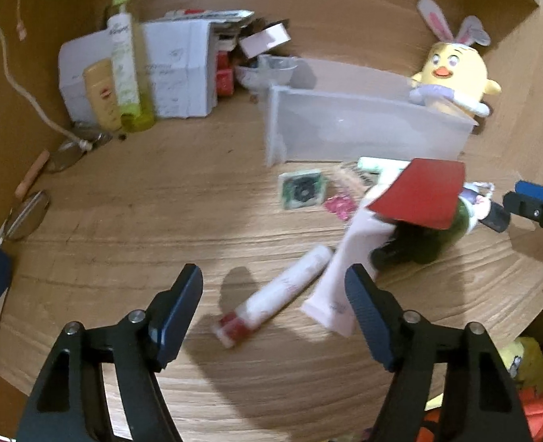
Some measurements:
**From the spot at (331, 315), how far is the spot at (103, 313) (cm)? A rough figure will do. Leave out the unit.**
14

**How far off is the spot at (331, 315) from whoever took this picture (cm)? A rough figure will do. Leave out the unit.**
13

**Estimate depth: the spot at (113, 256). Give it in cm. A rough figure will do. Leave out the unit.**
15

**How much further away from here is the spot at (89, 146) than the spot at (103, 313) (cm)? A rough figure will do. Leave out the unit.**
11

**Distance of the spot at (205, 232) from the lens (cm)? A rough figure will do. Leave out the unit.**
17

